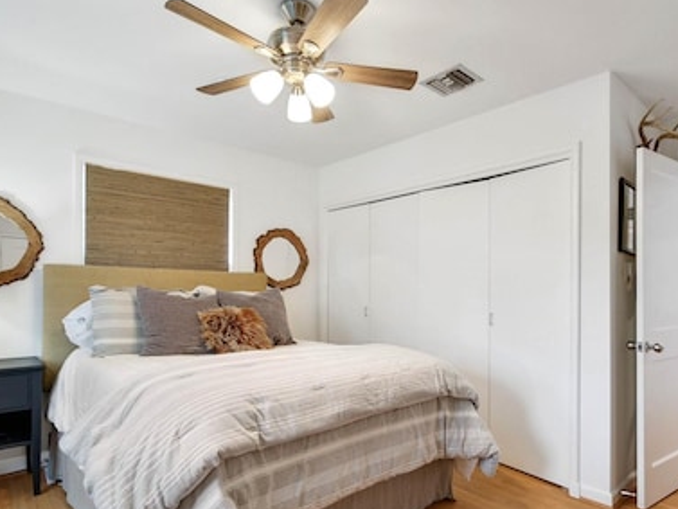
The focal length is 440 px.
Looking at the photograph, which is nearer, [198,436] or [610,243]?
[198,436]

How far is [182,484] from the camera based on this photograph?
1351mm

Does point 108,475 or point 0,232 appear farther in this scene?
point 0,232

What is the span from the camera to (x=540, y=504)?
220 centimetres

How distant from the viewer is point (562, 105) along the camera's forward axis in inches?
101

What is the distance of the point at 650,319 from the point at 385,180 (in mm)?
2299

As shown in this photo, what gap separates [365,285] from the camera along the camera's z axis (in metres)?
3.99

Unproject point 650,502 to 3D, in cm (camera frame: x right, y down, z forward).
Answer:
(172, 137, 207)

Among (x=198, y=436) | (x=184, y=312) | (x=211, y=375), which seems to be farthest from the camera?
(x=184, y=312)

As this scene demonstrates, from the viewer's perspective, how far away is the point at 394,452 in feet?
6.36

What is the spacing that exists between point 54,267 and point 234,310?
120 centimetres

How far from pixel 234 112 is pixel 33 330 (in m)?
1.94

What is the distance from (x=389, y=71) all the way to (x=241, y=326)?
1.73 meters

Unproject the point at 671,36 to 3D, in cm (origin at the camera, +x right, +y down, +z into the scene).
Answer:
(162, -105, 201)

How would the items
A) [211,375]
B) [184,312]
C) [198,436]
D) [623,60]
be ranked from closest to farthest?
[198,436] < [211,375] < [623,60] < [184,312]

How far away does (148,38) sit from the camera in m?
2.46

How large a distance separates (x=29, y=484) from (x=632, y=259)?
3914 mm

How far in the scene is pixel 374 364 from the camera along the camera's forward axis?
2111mm

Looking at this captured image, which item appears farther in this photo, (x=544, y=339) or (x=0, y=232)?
(x=0, y=232)

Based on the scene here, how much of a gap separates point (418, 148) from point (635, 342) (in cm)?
213

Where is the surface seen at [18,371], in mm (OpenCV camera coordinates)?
(-1731, 672, 2725)

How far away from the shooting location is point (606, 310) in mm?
2247

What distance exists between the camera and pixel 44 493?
108 inches
